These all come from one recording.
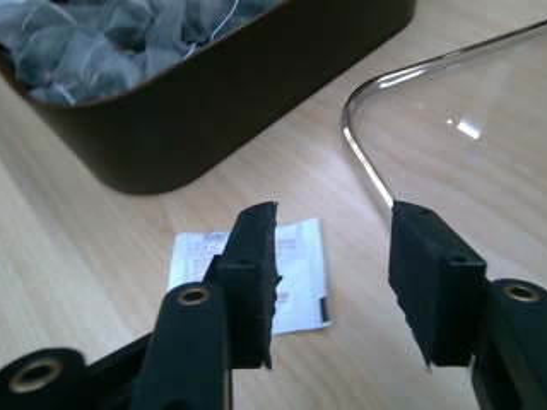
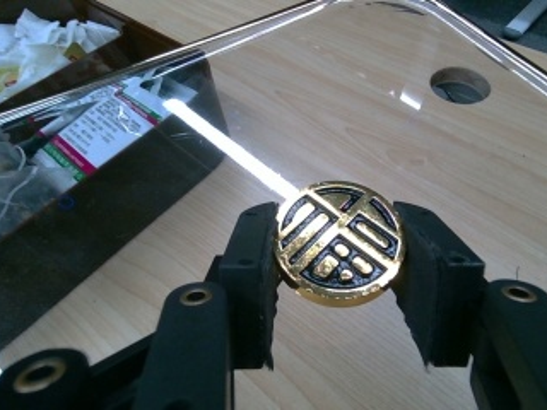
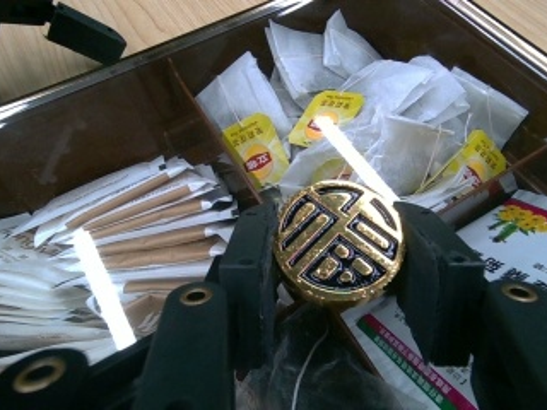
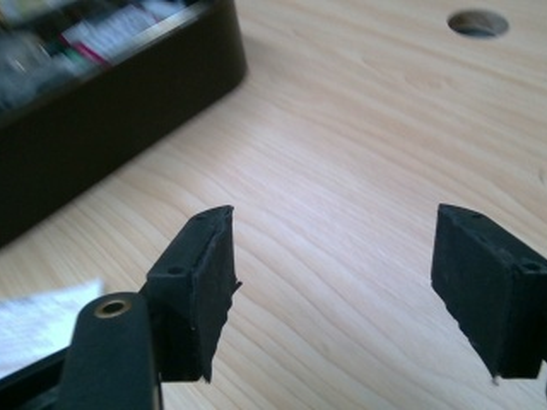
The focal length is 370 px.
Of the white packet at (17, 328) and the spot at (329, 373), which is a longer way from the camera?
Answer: white packet at (17, 328)
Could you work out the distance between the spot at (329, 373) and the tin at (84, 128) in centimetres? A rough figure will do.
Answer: 18
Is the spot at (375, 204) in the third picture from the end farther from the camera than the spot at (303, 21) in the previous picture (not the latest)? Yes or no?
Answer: no
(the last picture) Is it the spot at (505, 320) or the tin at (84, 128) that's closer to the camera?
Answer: spot at (505, 320)
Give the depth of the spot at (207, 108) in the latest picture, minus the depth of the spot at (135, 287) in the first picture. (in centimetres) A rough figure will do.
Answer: 10
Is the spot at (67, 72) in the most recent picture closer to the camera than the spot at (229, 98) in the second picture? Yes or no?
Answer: yes
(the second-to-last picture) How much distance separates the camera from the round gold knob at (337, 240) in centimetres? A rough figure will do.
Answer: 9
